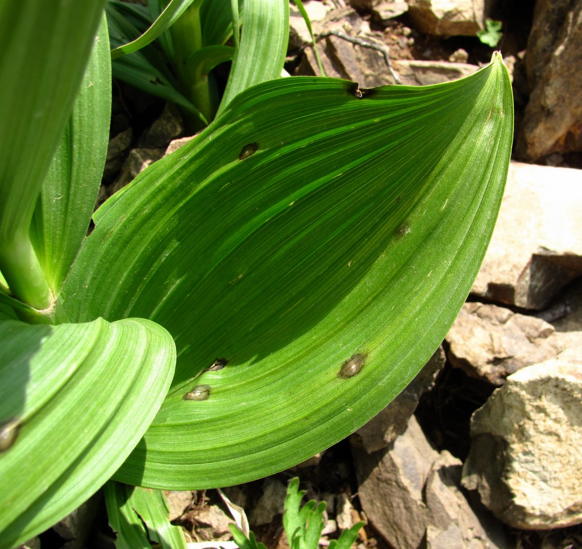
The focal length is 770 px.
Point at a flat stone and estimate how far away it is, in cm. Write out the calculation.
Location: (499, 342)
Edge pixels: (445, 339), (560, 343)
Apparent size = √((560 − 445)² + (343 − 339)²) = 115 px
Real size ≈ 5.5 cm
Distance from the camera = focal length × real size / apparent size = 770 × 5.5 / 115 = 36.8 cm
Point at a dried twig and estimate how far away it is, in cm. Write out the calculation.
Location: (370, 45)
Edge pixels: (329, 30), (402, 82)
Apparent size = √((402 − 329)² + (82 − 30)²) = 90 px
Real size ≈ 4.9 cm
Distance from the camera = focal length × real size / apparent size = 770 × 4.9 / 90 = 41.9 cm
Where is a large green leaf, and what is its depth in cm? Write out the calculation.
Location: (300, 263)
Edge pixels: (119, 473), (499, 64)
Apparent size = √((499 − 119)² + (473 − 64)²) = 558 px
Real size ≈ 19.0 cm
Distance from the camera = focal length × real size / apparent size = 770 × 19.0 / 558 = 26.2 cm
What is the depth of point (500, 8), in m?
0.46
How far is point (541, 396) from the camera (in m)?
0.35
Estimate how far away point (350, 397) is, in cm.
25.5
